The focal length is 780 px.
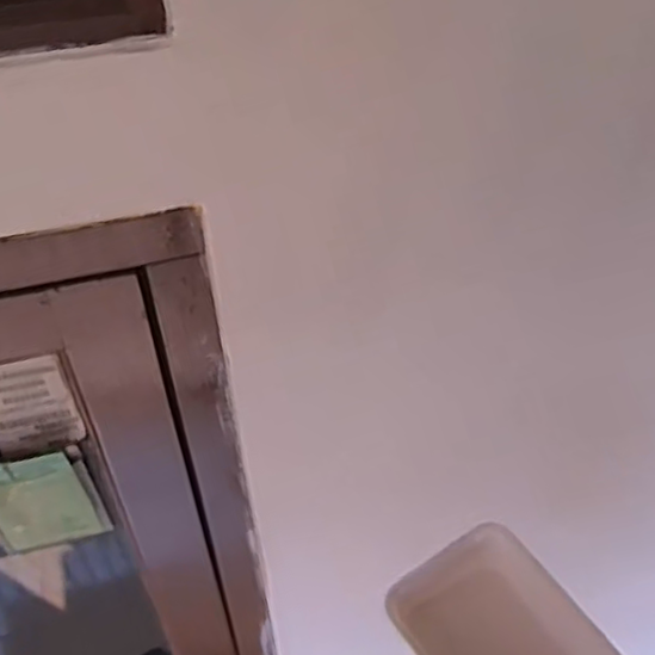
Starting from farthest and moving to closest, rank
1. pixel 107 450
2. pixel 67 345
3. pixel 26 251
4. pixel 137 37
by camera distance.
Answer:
pixel 107 450 > pixel 67 345 > pixel 26 251 > pixel 137 37

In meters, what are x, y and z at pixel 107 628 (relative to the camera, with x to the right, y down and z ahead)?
(-0.670, 0.902, 2.464)

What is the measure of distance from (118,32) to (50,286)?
211mm

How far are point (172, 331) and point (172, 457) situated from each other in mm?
168

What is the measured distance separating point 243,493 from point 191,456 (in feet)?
0.283

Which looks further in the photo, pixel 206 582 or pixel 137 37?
pixel 206 582

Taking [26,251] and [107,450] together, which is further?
[107,450]

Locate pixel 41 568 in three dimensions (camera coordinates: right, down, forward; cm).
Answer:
(-92.3, 76.4, 258.7)

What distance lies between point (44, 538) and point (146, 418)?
0.664 ft

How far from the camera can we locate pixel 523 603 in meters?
0.586

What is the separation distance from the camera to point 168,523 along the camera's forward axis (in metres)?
0.836

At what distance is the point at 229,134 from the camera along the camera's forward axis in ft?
1.754

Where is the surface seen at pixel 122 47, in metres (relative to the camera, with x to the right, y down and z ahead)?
(-0.126, -0.172, 0.462)

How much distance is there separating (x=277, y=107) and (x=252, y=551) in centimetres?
55.2

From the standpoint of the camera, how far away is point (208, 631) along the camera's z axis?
1.015m

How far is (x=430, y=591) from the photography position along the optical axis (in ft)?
1.963

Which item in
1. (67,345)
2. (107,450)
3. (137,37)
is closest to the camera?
(137,37)

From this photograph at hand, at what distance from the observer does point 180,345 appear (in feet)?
2.145

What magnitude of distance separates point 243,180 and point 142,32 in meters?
0.143

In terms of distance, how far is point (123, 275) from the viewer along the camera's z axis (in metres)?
0.591

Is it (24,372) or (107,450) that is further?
(107,450)

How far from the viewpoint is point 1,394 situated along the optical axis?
0.664 meters

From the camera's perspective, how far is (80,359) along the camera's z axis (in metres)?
0.645
